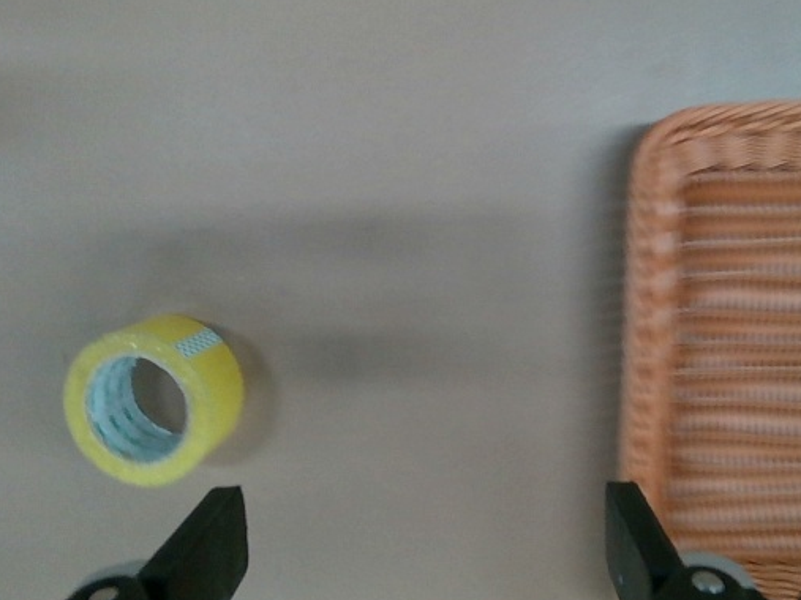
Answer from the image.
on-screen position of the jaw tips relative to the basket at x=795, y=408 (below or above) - below
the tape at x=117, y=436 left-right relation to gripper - left
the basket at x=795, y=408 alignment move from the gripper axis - 231mm to the right, 58mm down
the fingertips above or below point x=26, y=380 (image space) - below
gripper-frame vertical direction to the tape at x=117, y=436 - down
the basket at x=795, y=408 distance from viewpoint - 402mm
